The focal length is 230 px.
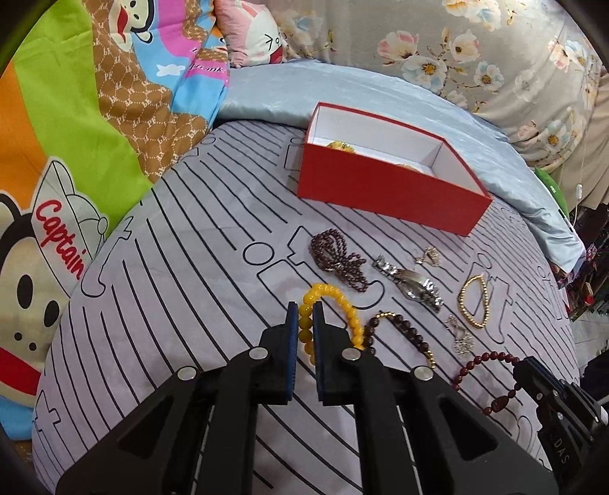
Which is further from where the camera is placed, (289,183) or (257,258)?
(289,183)

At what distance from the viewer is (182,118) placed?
32.2 cm

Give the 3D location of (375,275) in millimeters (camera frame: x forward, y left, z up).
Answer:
(200, -63, -25)

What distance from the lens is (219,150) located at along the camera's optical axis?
300 millimetres

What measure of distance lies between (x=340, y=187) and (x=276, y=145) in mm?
149

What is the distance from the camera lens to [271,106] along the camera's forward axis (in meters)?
0.353

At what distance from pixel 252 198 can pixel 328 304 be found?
0.135m

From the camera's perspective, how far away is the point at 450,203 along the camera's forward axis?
223mm

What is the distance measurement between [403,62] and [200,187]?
1.125 meters

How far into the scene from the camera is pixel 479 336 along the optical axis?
169 mm

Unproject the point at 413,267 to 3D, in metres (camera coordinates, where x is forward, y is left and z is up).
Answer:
(0.211, -0.106, -0.020)

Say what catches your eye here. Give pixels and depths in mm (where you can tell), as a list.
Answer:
- red box [385,194]: 233 mm
- dark bead bracelet [404,329]
- bed [190,213]: 211 mm
- yellow bead bracelet [348,310]

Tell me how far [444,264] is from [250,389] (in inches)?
9.17

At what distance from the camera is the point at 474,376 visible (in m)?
0.143

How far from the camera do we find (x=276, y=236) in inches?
8.36

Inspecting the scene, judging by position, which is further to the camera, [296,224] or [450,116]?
[450,116]

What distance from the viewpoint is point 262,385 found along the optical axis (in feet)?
0.200

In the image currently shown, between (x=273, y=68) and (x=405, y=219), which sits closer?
(x=405, y=219)
